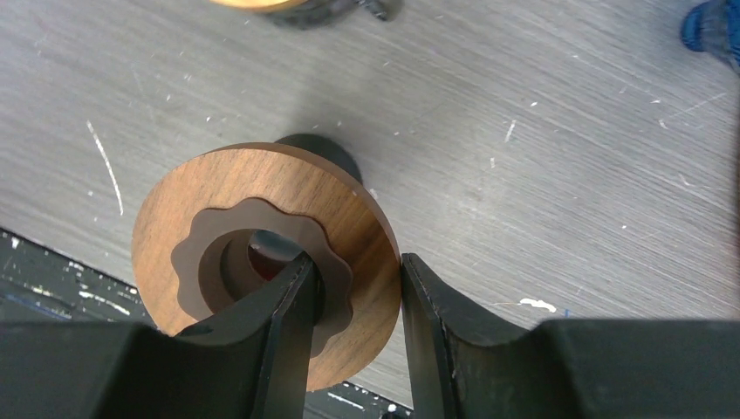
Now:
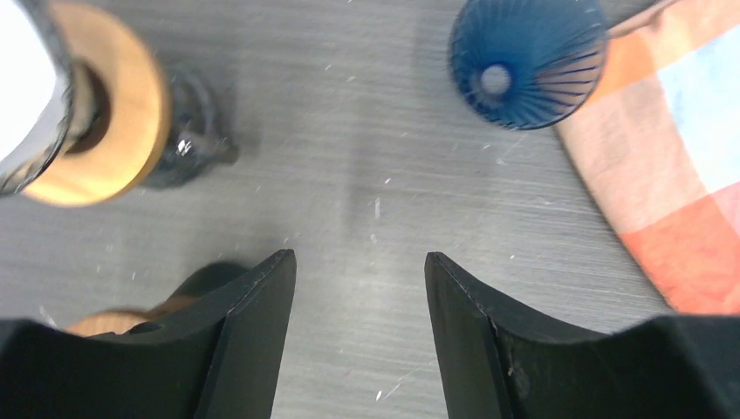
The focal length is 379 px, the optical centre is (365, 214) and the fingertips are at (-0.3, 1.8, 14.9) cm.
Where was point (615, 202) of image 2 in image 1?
out of view
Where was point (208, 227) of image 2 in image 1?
[312, 90]
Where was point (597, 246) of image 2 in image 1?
[712, 241]
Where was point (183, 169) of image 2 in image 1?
[318, 9]
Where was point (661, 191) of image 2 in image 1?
out of view
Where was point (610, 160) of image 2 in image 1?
out of view
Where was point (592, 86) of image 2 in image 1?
out of view
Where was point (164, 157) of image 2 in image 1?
out of view
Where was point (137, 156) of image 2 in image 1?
out of view
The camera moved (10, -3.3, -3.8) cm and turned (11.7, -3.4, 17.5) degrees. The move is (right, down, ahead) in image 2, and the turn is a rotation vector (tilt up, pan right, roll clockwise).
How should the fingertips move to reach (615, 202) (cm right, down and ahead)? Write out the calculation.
Match in image 1: out of view, so can't triangulate
Estimated depth: about 29.1 cm
Right of the camera: about 19.5 cm
Down from the camera: about -0.9 cm
From the fingertips = (right, down, depth) - fingertips = (19.5, -0.9, 29.1) - (-0.3, 1.8, 14.9) = (19.8, -2.7, 14.2) cm
Is that point where the fingertips would close? no
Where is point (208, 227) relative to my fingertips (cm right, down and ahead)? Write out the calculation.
Match in image 1: (312, 90)
Lens distortion: small
Without the rotation = (312, 90) rotated by (-11.7, 3.4, -17.5) degrees = (314, 188)
Disparity in x = 314 - 208 = 106 px
Pixels from centre = 314 - 365 = -51 px
Depth = (focal length * move right - pixels from centre * move ahead) / disparity = (379 * 10 - (-51) * (-3.8)) / 106 = (3790 - 193.8) / 106 = 3596.2 / 106 = 33.9 cm
Right of the camera = (x - centre x) * depth / focal length = (208 - 365) * 33.9 / 379 = -14.0 cm
Down from the camera = (y - centre y) * depth / focal length = (227 - 214) * 33.9 / 379 = 1.2 cm
From the fingertips = (right, down, depth) - fingertips = (-14.0, 1.2, 33.9) - (-0.3, 1.8, 14.9) = (-13.7, -0.6, 19.0) cm
Is that point where the fingertips would close? no
